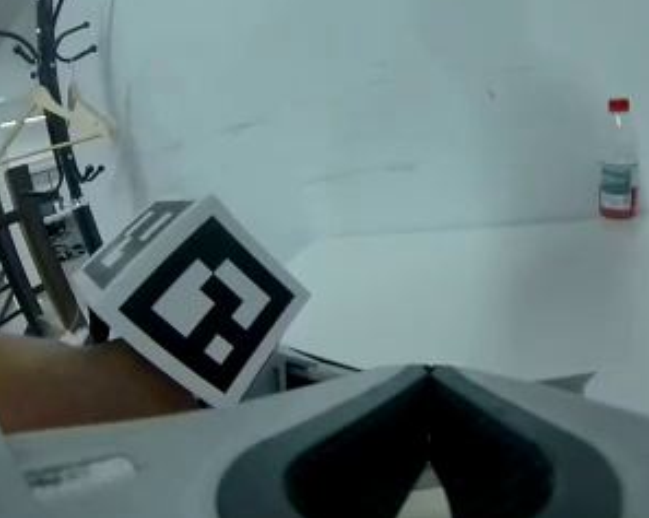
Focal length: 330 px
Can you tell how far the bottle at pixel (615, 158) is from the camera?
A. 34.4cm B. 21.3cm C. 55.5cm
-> A
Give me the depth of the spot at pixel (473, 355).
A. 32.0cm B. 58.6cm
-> A
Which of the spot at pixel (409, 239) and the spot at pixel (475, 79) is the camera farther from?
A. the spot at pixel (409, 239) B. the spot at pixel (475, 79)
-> A
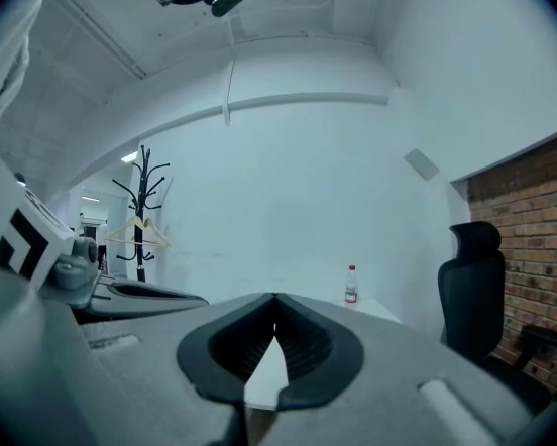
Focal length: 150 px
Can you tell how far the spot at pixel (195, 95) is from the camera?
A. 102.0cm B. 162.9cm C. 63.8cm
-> A
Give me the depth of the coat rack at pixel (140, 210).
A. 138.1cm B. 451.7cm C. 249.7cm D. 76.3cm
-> D
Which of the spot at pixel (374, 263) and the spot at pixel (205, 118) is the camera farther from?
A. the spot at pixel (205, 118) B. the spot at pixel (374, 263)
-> A
